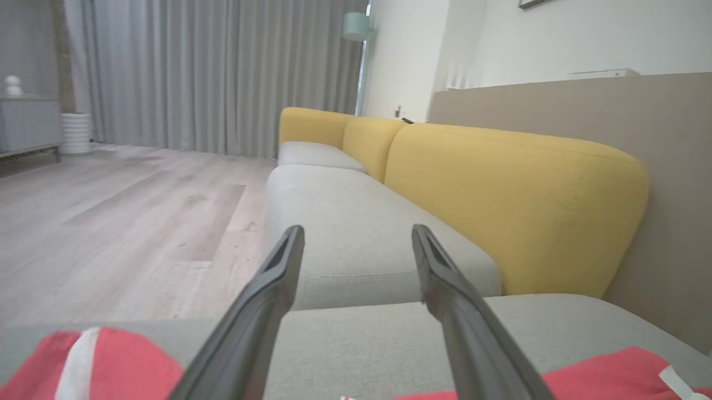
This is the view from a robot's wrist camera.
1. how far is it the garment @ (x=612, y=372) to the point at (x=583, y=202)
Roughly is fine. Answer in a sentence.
The estimated distance from the point at (x=583, y=202) to the garment @ (x=612, y=372) is 0.44m.
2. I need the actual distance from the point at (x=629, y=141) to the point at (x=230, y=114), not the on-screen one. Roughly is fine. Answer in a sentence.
The distance from the point at (x=629, y=141) to the point at (x=230, y=114) is 3.43m.
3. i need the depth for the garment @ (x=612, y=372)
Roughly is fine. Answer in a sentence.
The camera's distance to the garment @ (x=612, y=372) comes out to 0.30m.
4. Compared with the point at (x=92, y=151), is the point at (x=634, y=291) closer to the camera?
Yes.
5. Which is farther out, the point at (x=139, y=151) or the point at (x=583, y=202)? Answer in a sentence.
Of the point at (x=139, y=151) and the point at (x=583, y=202), the one sitting further away is the point at (x=139, y=151).
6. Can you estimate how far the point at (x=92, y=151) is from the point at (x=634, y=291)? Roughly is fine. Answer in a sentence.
The distance of the point at (x=634, y=291) from the point at (x=92, y=151) is about 3.79m.
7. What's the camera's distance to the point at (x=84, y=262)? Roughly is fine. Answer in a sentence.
The camera's distance to the point at (x=84, y=262) comes out to 0.97m.
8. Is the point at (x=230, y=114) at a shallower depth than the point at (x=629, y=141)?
No.
